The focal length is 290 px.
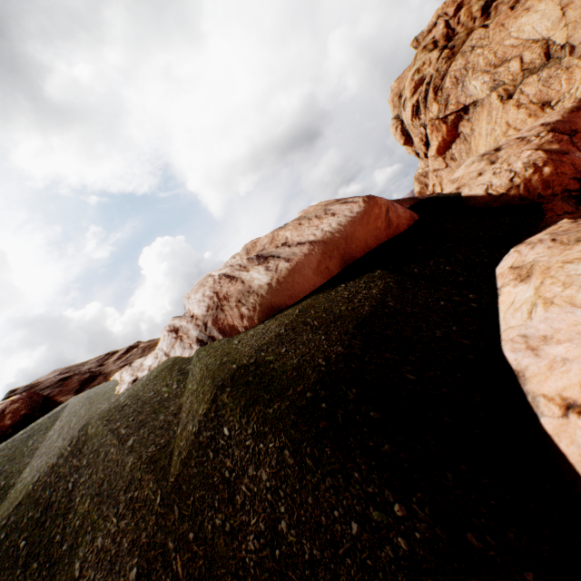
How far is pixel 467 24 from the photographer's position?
3325 centimetres

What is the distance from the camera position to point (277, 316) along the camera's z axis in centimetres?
509

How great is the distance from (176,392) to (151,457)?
1063mm

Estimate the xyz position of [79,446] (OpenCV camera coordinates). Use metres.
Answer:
(-3.16, 2.33, 4.34)

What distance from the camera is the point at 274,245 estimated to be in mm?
7188

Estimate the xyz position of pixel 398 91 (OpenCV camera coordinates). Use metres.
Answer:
(15.17, -27.87, 40.62)

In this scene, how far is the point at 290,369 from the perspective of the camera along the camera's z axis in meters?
3.74

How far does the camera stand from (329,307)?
4.70 meters

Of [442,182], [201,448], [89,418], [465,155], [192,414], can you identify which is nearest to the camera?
[201,448]

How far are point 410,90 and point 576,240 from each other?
42484 mm

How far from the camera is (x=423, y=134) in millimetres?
37031

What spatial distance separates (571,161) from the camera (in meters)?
6.04

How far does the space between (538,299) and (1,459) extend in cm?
876

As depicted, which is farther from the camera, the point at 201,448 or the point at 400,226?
the point at 400,226

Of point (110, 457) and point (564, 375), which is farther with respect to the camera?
point (110, 457)

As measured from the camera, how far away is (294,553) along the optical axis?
7.77 ft

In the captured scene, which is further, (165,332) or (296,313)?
(165,332)

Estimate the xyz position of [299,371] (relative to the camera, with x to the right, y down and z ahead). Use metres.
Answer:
(0.11, 1.02, 3.66)

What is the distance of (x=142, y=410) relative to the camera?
4.41 meters

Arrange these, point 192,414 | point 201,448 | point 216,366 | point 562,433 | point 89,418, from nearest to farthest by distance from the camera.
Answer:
point 562,433 < point 201,448 < point 192,414 < point 216,366 < point 89,418

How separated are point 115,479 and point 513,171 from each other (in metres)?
9.21

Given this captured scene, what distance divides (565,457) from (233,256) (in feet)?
28.0

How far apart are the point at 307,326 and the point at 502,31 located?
40.9 m
